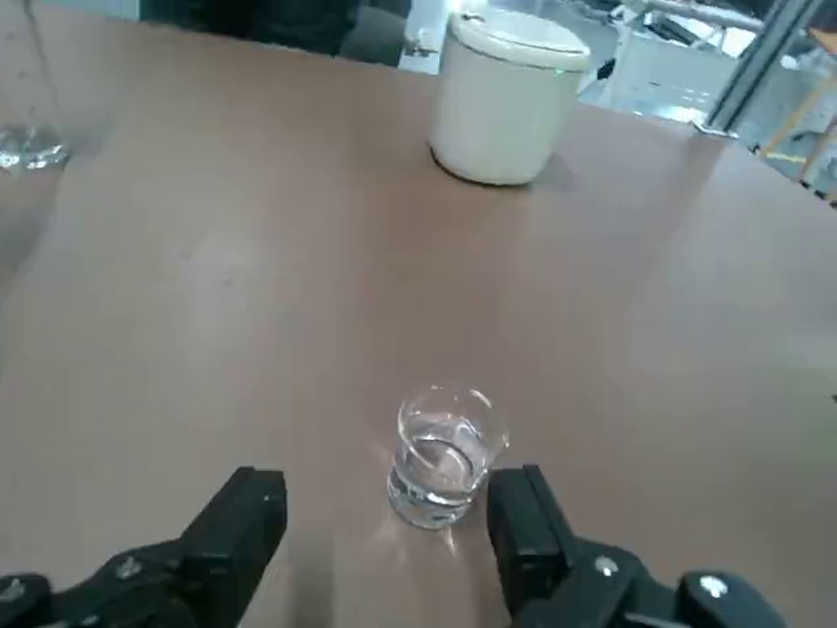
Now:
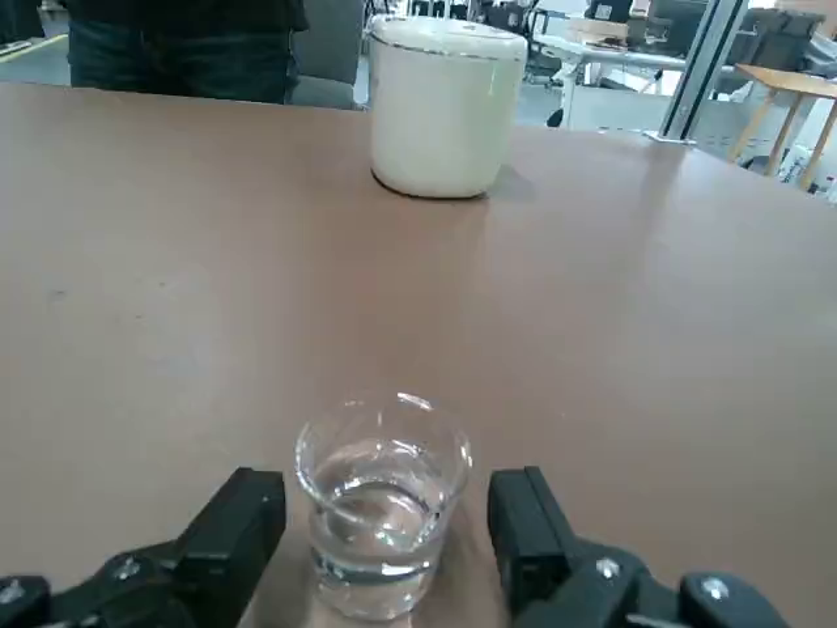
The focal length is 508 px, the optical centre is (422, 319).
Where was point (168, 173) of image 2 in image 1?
[251, 135]
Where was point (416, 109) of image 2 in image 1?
[479, 105]
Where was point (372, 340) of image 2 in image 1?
[426, 321]
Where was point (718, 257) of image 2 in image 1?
[726, 268]
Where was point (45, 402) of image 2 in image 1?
[190, 348]
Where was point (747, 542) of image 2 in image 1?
[685, 509]
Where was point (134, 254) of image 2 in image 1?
[234, 220]
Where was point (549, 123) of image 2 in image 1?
[601, 73]
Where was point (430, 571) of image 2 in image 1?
[465, 501]
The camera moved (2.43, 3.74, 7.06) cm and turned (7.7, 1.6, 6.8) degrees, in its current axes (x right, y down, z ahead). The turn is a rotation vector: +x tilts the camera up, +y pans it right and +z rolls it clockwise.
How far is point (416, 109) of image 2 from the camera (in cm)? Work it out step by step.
Same point in image 1: (479, 105)
Lens distortion: small
Without the rotation = (479, 105) rotated by (-7.7, -1.6, -6.8) degrees = (442, 178)
Disparity in y = 178 − 109 = 69 px
Pixels from centre = 178 − 319 = -141 px
Depth = (focal length × move down − pixels from centre × move ahead) ÷ disparity = (508 × 3.74 − (-141) × 7.06) ÷ 69 = (1899.92 − (-995.46)) ÷ 69 = 2895.38 ÷ 69 = 42.0 cm
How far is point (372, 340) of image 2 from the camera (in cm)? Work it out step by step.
Same point in image 1: (426, 321)
Lens distortion: small
Without the rotation = (426, 321) rotated by (-7.7, -1.6, -6.8) degrees = (416, 390)
Disparity in y = 390 − 340 = 50 px
Pixels from centre = 390 − 319 = 71 px
Depth = (focal length × move down − pixels from centre × move ahead) ÷ disparity = (508 × 3.74 − 71 × 7.06) ÷ 50 = (1899.92 − 501.26) ÷ 50 = 1398.66 ÷ 50 = 28.0 cm
